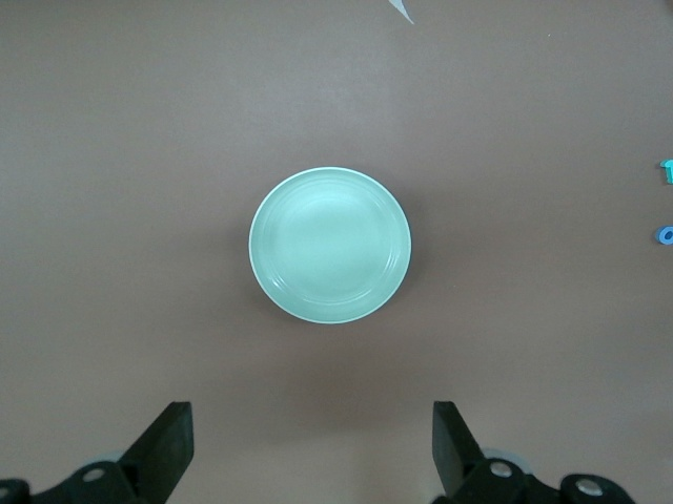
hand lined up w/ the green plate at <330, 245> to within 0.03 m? nope
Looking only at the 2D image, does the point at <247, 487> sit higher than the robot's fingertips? nope
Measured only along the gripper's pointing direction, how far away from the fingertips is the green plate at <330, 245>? 0.362 m
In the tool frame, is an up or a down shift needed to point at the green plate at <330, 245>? up
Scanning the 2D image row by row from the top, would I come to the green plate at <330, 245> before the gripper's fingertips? yep
